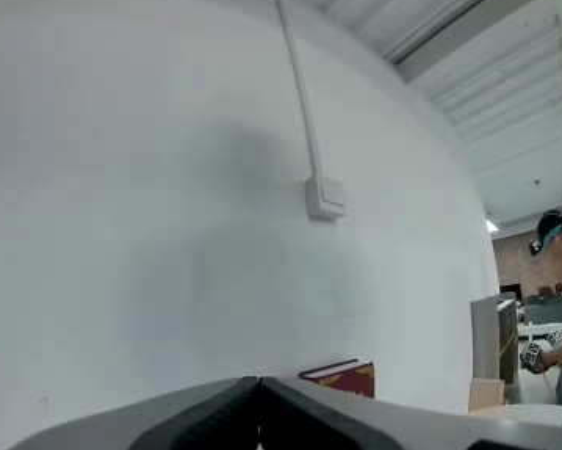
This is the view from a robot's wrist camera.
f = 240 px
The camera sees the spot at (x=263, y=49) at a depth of 624mm.
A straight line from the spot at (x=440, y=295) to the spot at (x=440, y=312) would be 64mm long.
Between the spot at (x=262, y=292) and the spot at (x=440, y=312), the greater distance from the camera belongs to the spot at (x=440, y=312).
